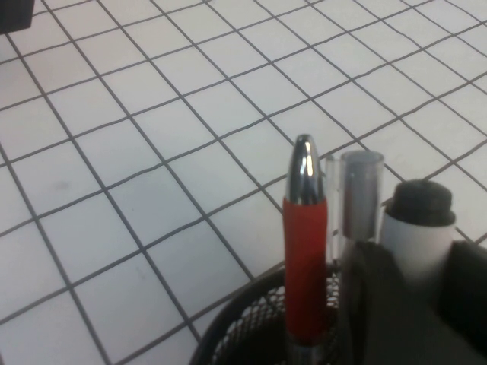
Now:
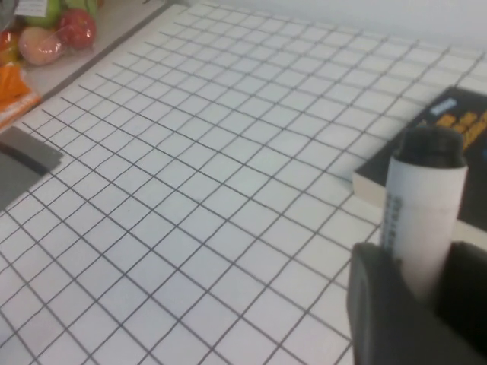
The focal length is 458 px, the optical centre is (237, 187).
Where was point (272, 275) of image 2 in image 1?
[398, 114]
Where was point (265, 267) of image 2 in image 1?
[390, 102]
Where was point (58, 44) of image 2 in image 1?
out of view
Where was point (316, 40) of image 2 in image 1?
out of view
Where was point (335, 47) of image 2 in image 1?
out of view
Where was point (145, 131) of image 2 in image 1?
out of view
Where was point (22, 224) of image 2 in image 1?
out of view
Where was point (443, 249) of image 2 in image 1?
moved
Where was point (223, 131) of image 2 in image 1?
out of view
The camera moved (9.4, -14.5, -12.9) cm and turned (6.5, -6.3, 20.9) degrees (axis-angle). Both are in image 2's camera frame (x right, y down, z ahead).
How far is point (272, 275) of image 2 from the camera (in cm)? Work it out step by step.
Match in image 1: (398, 114)
Lens distortion: small
Corrected for the turn = (398, 114) rotated by (-6.5, 6.3, -20.9) degrees = (423, 101)
Shift in y = 101 - 275 = -174 px
Pixels from centre = 101 - 187 = -86 px
Depth = (focal length * move down - pixels from centre * move ahead) / shift = (458 * (-14.5) - (-86) * (-12.9)) / (-174) = (-6641 - 1109.4) / (-174) = -7750.4 / (-174) = 44.5 cm
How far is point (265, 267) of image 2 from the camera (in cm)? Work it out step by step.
Match in image 1: (390, 102)
Lens distortion: small
Corrected for the turn = (390, 102) rotated by (-6.5, 6.3, -20.9) degrees = (411, 93)
Shift in y = 93 - 267 = -174 px
Pixels from centre = 93 - 187 = -94 px
Depth = (focal length * move down - pixels from centre * move ahead) / shift = (458 * (-14.5) - (-94) * (-12.9)) / (-174) = (-6641 - 1212.6) / (-174) = -7853.6 / (-174) = 45.1 cm
